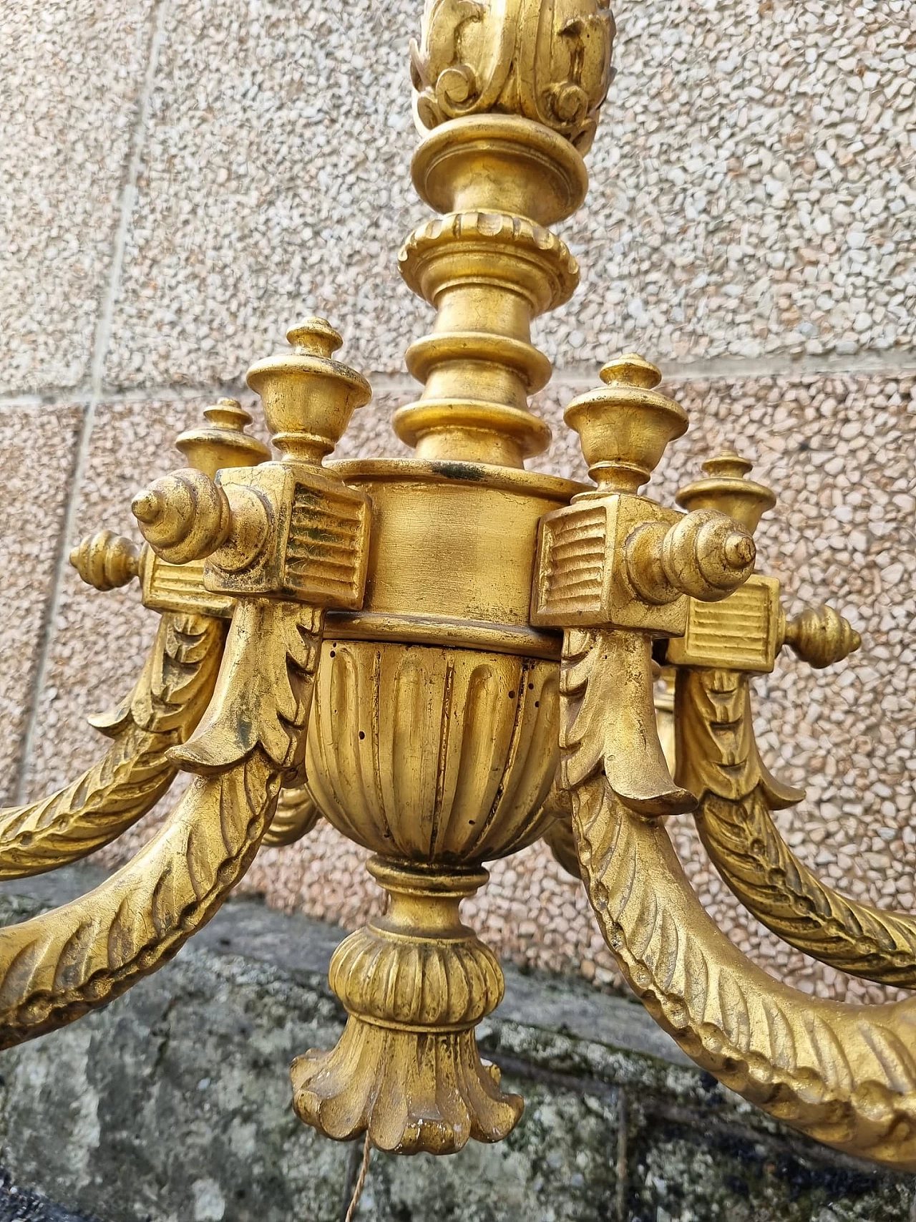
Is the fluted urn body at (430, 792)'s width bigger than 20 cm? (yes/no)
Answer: no
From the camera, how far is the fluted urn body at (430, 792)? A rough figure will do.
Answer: about 59 cm
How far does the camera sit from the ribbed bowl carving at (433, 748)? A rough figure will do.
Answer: about 59 cm
